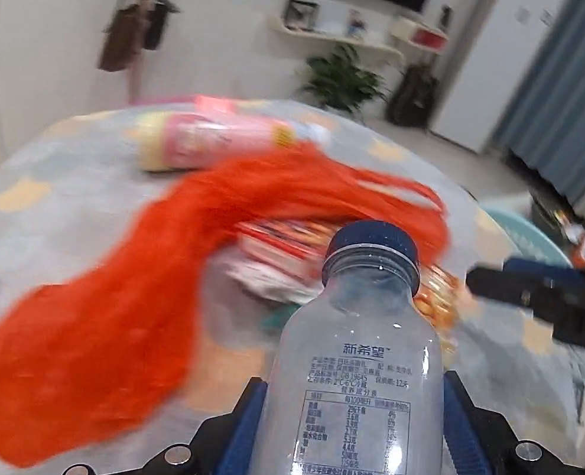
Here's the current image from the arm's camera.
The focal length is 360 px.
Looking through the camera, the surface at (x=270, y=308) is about 22.3 cm away.
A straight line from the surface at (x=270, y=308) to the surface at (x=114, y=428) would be 11.8 cm long.
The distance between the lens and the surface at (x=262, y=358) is 19.8 cm.
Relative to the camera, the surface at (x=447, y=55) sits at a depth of 243.5 cm.
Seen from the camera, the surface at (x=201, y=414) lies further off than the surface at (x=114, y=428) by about 2.5 cm.
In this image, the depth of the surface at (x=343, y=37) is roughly 187.5 cm.
